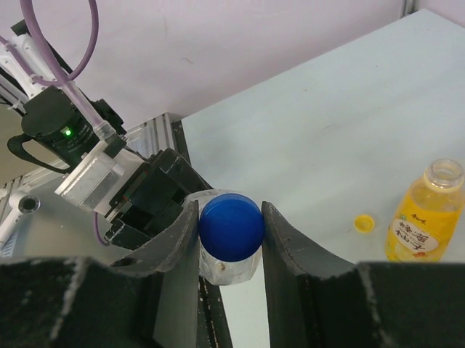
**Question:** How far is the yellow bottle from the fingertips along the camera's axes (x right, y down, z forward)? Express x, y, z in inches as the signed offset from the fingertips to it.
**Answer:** (8.0, 1.7, 6.2)

